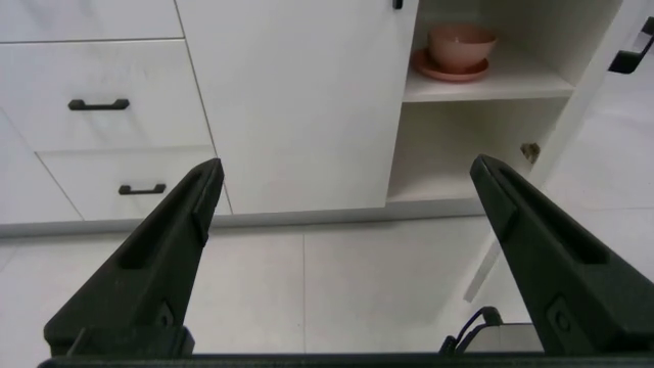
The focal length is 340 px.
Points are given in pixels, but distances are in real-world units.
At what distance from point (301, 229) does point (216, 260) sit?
0.24m

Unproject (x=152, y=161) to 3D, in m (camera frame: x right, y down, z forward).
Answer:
(-0.383, -0.063, 0.735)

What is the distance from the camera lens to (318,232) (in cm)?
93.5

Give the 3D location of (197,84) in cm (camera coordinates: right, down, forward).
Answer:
(-24.2, -19.7, 62.6)

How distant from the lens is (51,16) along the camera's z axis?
0.55 metres

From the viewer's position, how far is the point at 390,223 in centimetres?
95.9

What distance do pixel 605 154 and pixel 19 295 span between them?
184.7 centimetres

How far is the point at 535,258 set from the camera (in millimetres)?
92

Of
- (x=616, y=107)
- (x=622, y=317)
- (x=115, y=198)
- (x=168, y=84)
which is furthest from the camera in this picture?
(x=616, y=107)

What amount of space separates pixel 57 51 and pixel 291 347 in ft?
2.33

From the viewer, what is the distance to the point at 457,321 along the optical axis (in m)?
0.76

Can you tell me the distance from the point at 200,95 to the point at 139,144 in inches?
7.39

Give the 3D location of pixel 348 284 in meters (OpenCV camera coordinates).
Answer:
(0.053, 0.232, 0.825)

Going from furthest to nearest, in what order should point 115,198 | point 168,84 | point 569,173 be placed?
point 569,173, point 115,198, point 168,84

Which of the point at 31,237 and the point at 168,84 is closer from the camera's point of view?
the point at 168,84

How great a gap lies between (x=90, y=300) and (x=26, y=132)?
0.85 m

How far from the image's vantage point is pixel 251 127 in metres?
0.69

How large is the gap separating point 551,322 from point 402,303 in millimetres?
752

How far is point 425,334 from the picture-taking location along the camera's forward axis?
2.420ft

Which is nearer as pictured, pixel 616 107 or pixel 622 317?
pixel 622 317

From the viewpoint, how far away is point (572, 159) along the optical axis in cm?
119.2

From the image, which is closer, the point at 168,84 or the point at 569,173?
the point at 168,84

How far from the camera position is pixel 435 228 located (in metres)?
0.95
